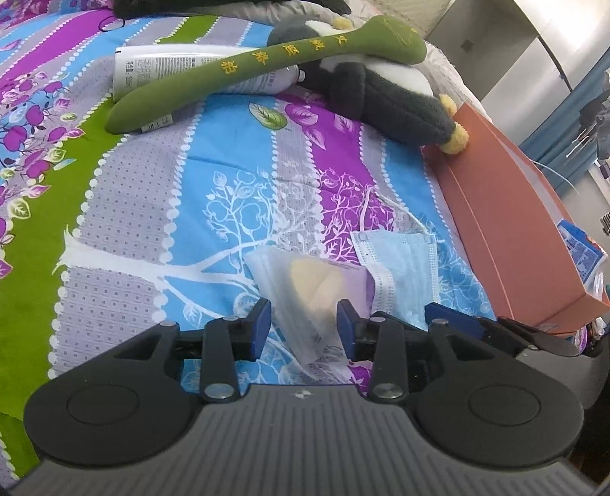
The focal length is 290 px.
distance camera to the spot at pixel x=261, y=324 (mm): 114
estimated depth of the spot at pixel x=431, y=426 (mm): 45
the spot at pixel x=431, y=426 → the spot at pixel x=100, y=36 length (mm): 491
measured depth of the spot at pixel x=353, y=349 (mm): 101
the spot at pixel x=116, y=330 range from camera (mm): 119
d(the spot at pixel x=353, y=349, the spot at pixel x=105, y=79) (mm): 331
